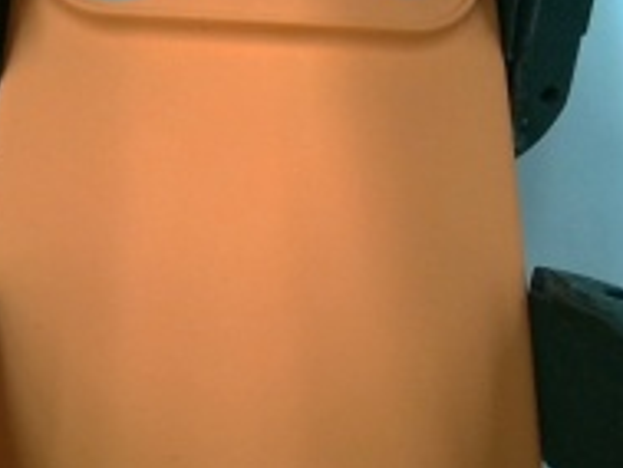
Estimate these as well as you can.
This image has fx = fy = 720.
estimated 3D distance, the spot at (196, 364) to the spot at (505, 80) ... 6 cm
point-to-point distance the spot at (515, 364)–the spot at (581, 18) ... 5 cm
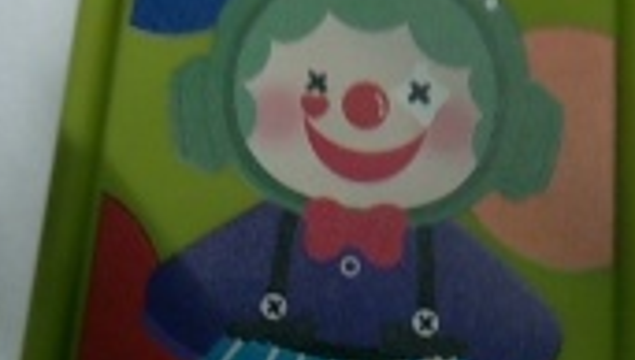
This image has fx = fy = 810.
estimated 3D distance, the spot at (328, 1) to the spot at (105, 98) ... 3 cm
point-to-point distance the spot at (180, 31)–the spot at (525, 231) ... 5 cm
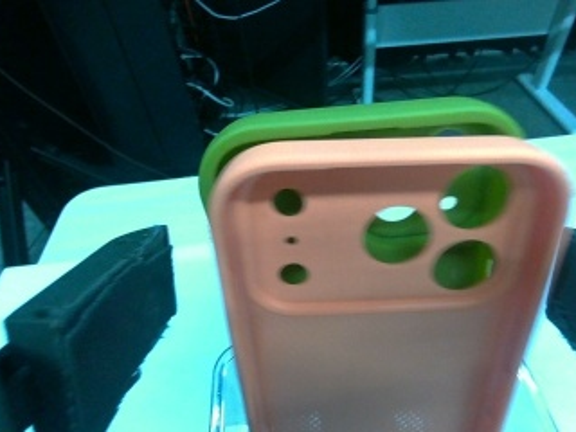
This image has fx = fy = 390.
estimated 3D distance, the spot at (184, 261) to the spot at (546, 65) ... 175 cm
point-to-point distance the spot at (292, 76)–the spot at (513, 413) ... 130 cm
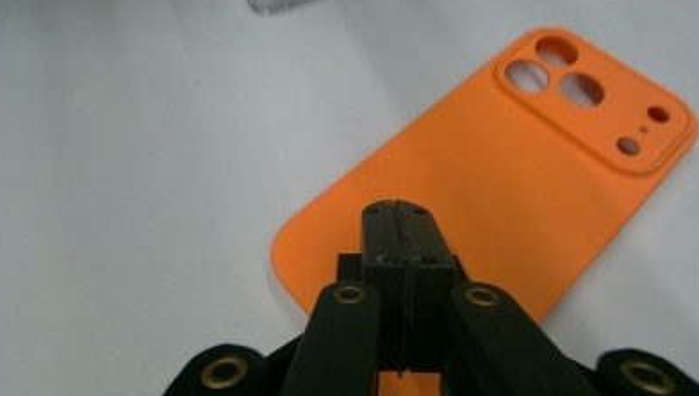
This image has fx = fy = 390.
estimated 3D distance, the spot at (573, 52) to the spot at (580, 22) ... 4 cm
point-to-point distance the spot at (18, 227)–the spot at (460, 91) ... 17 cm
